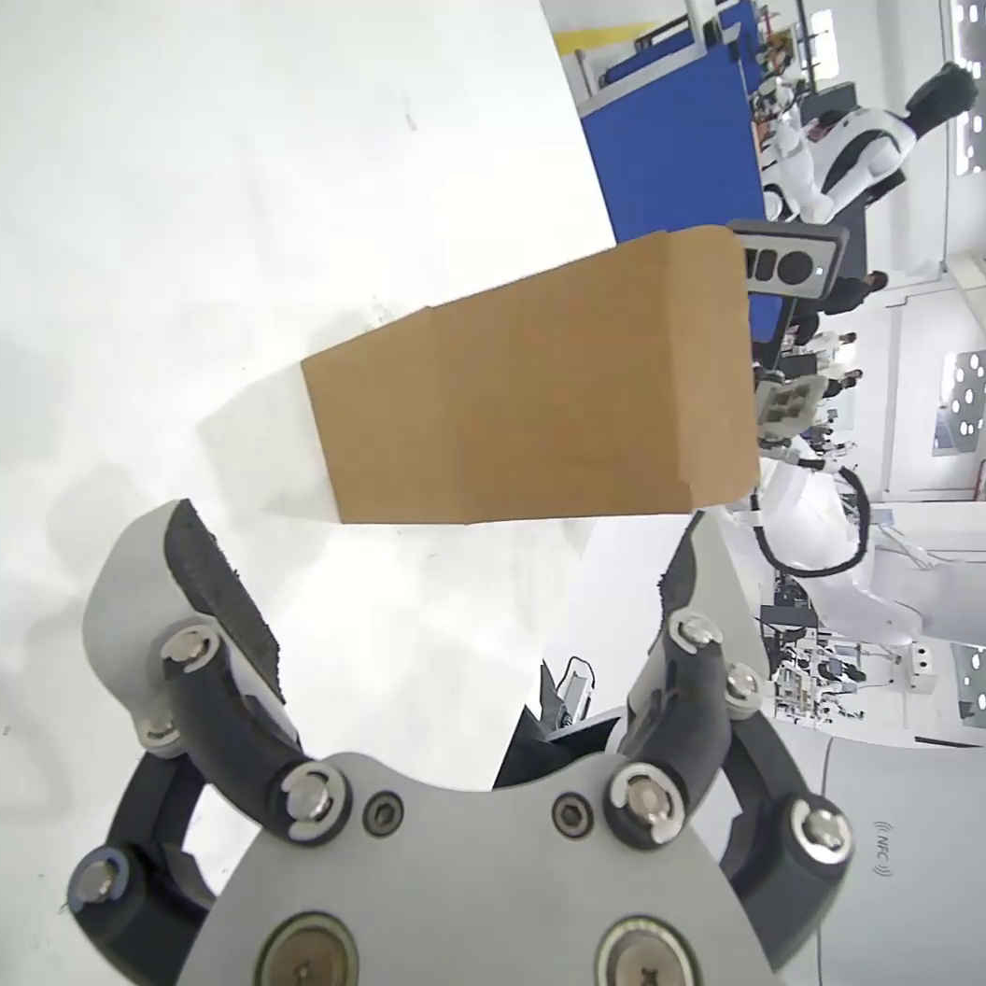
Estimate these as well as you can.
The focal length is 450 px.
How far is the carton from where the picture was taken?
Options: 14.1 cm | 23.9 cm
14.1 cm
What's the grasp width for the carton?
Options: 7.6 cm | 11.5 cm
7.6 cm
